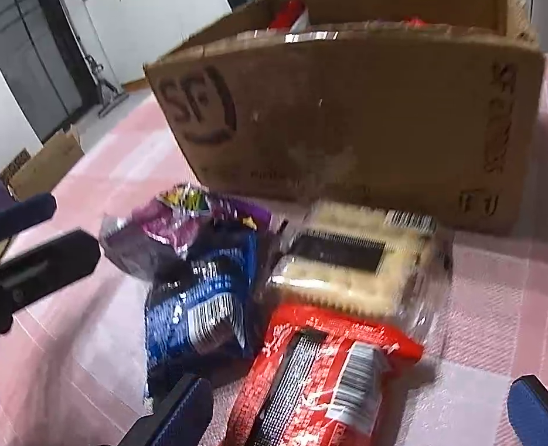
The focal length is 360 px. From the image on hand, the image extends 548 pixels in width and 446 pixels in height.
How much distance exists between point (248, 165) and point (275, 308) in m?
0.101

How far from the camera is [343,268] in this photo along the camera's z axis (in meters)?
0.171

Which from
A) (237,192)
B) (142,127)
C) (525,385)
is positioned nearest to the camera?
(525,385)

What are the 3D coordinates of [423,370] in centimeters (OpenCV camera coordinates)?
(6.4, 6.4, 13.7)

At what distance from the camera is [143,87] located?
8.611 ft

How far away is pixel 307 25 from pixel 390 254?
22.4 cm

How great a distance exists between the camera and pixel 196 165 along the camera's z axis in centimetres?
26.1

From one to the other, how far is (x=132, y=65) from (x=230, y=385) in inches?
115.04

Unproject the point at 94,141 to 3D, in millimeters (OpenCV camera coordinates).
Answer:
(-1269, -590, 2234)

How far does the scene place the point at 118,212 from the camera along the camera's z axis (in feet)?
1.053

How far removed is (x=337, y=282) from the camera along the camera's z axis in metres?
0.167

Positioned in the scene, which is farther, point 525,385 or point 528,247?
point 528,247

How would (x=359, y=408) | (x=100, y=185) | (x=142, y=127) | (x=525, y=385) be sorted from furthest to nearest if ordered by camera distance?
(x=142, y=127), (x=100, y=185), (x=359, y=408), (x=525, y=385)

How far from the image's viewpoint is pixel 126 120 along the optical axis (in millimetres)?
512

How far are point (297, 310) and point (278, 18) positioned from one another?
24.0cm

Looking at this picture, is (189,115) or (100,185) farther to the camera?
(100,185)

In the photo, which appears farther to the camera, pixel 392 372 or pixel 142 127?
pixel 142 127

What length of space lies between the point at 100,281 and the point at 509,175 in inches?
10.93

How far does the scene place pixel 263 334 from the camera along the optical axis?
0.174m

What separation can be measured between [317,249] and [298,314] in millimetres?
40

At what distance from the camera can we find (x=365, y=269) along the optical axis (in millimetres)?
166

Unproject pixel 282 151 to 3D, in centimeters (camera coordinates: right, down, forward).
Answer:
(0.4, -4.2, 20.8)

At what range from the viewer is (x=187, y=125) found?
231 mm
